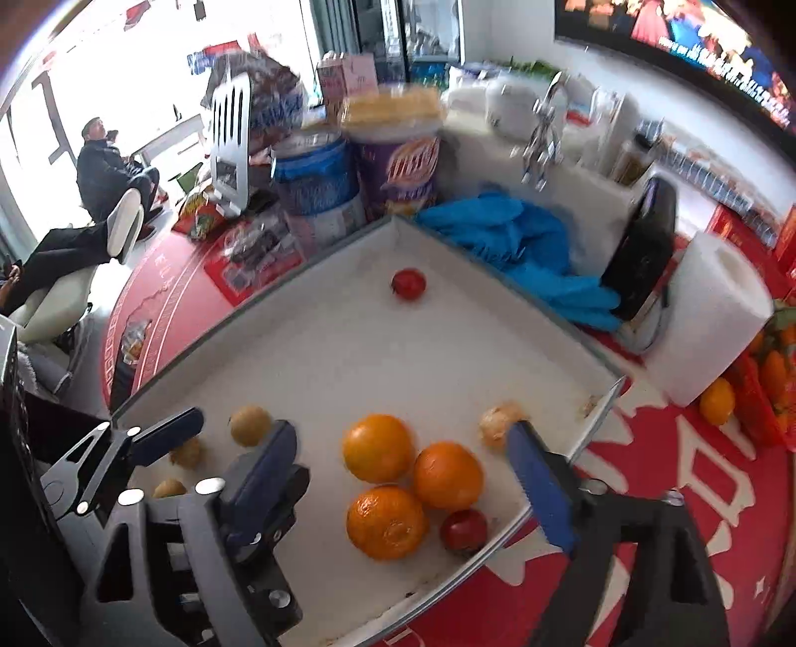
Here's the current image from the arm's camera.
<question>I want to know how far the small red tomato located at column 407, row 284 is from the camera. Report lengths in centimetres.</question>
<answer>It's roughly 20.9 cm from the lens.</answer>
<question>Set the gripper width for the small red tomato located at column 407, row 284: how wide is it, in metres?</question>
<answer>That'd be about 0.022 m.</answer>
